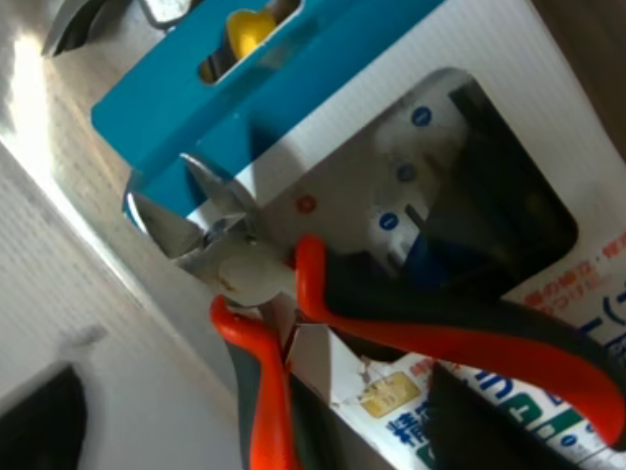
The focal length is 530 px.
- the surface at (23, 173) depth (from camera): 15.4 centimeters
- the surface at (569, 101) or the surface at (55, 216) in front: the surface at (569, 101)
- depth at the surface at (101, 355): 18.0 centimeters
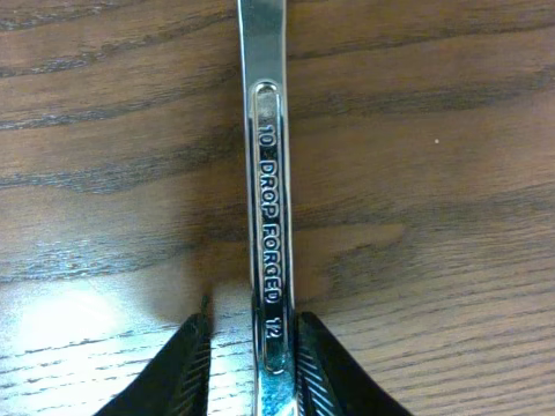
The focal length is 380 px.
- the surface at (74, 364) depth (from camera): 9.7 centimeters
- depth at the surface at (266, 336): 9.7 centimeters
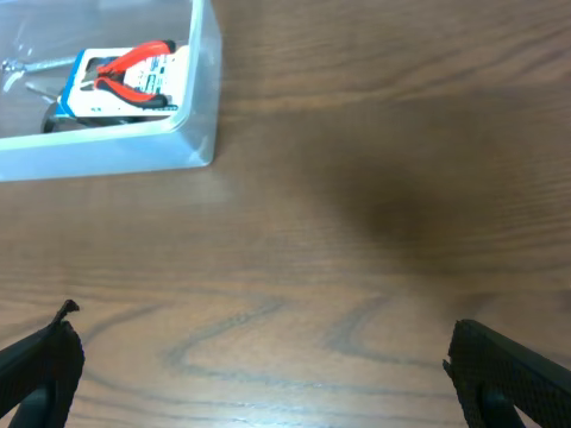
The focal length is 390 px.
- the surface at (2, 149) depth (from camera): 30.7 centimeters
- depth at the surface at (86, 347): 33.6 centimeters
